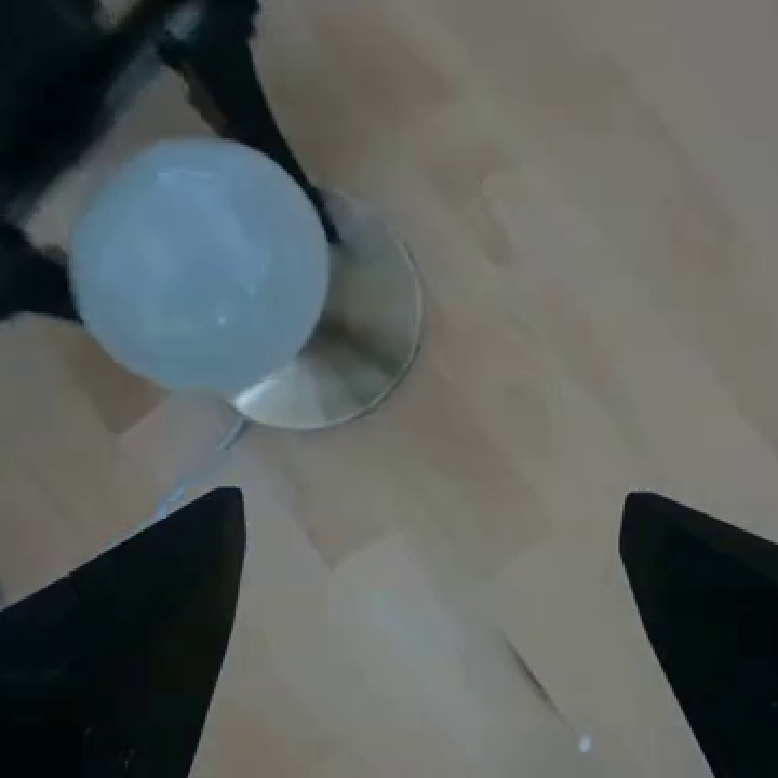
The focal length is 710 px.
<question>Where is the round base disc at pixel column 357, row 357 left-right relative to the gripper fingers, and how far in mm? A rough figure will do.</question>
<answer>Left 13 mm</answer>
<question>Give the end-effector-frame move to the bulb, all three parts.
A) left 47 mm; up 26 mm; forward 61 mm
B) right 47 mm; up 26 mm; forward 61 mm
C) right 47 mm; down 26 mm; forward 61 mm
D) left 47 mm; down 26 mm; forward 61 mm</question>
<answer>A) left 47 mm; up 26 mm; forward 61 mm</answer>
<question>How far does the TCP still need to travel forward to reach the level of the round base disc?
A) 265 mm
B) 184 mm</question>
<answer>B) 184 mm</answer>
